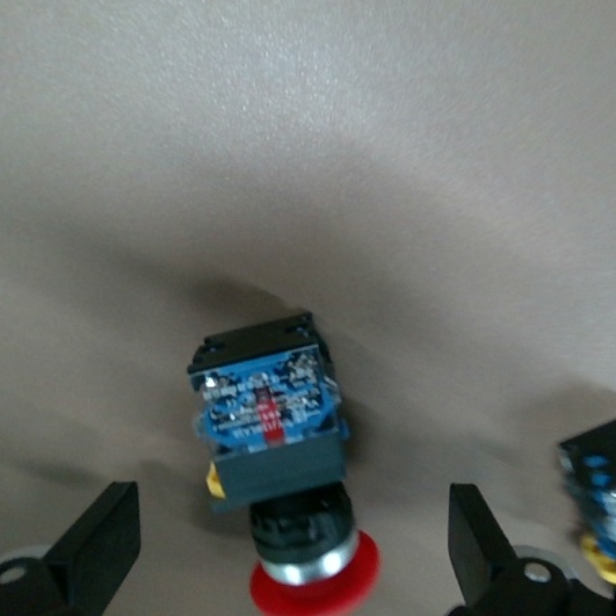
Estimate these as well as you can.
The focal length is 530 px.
Q1. Am I supposed to move up or down in my camera frame to point at the red-capped button at column 273, row 474?
A1. Up, in the image.

